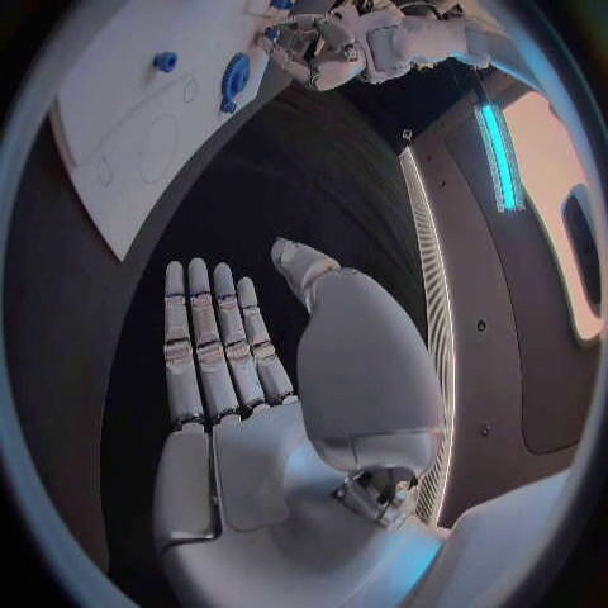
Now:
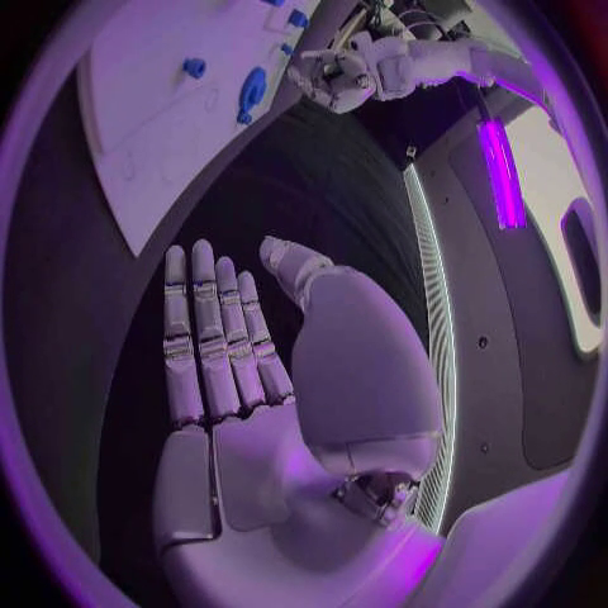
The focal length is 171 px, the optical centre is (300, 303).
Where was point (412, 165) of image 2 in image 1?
[408, 148]
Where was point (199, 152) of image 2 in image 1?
[180, 147]
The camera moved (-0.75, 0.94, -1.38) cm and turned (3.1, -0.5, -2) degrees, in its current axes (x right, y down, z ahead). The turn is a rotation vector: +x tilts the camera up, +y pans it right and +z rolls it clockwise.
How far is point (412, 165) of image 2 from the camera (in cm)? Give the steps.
Same point in image 1: (408, 148)
Lens distortion: too large to triangulate
Depth: about 208.5 cm
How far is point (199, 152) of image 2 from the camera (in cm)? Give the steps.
Same point in image 1: (180, 147)
Lens distortion: too large to triangulate
Depth: about 16.6 cm
